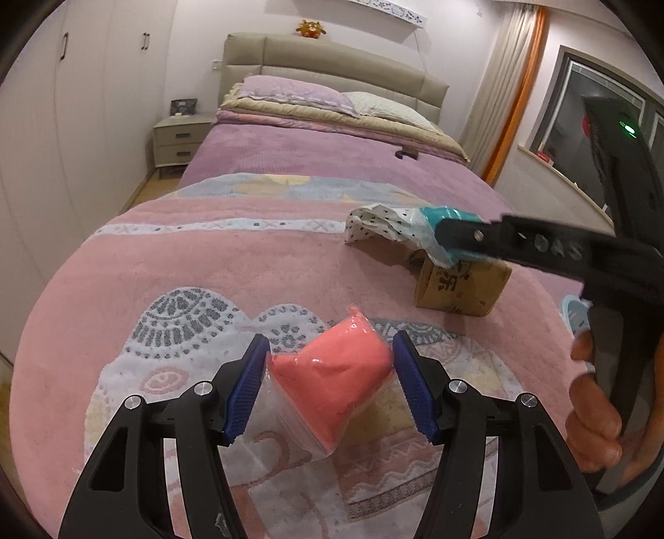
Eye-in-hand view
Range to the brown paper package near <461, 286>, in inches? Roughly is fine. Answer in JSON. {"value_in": 7}
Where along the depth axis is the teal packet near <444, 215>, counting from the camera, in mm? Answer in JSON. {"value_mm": 161}
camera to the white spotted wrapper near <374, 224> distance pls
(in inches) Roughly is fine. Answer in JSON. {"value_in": 7}
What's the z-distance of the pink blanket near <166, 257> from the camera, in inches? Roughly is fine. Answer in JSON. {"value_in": 7}
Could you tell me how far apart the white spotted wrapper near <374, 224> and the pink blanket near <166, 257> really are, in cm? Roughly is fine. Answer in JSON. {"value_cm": 16}
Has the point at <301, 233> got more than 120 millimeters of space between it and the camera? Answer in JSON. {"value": true}
